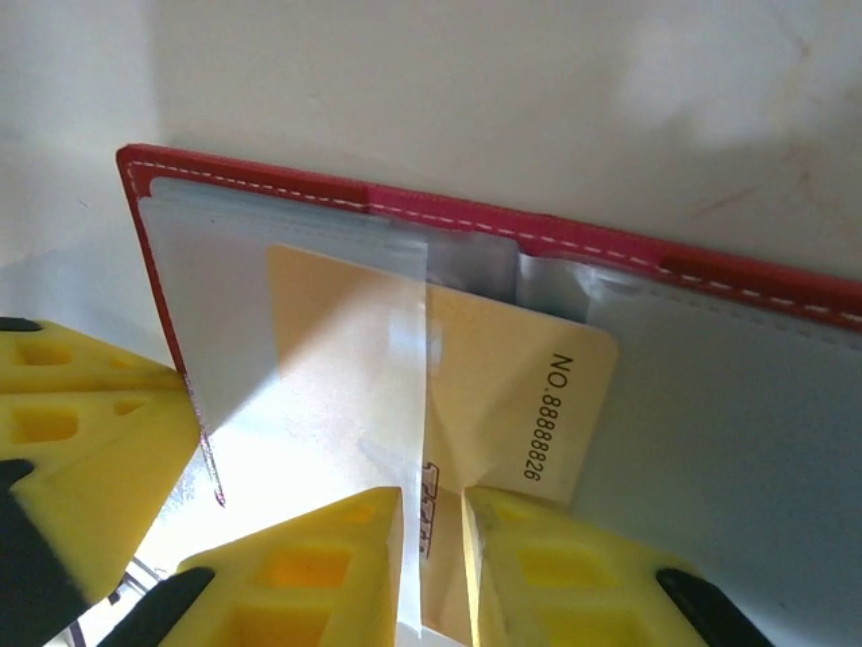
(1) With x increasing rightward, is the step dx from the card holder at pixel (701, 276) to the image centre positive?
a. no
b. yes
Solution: a
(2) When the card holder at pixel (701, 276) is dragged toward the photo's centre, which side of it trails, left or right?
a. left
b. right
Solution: b
